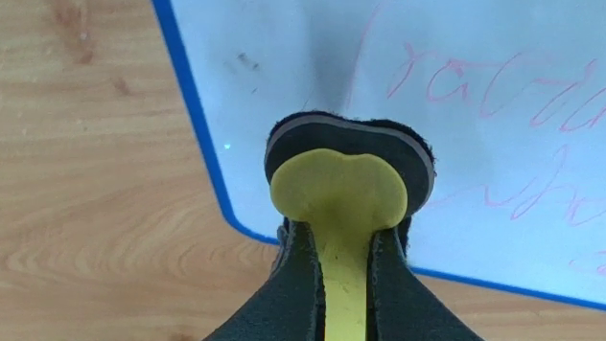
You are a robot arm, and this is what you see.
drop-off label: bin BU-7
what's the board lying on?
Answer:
a light brown wood-grain surface
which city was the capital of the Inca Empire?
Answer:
Cusco
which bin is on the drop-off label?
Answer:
The drop-off label says bin BU-7.
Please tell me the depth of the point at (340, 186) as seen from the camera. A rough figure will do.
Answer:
13 centimeters
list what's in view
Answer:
A blue-edged whiteboard with red scribbles, a dark fuzzy-edged pad that looks like an eraser, yellow and black gripper parts, and a wood-grain surface.
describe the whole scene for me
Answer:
The camera looks down at a white board with a blue edge and faint reddish handwriting on it. A dark pad with fuzzy edges sits at the yellow tip of the gripper, over the board's lower left part. Light brown wood grain shows around the board.
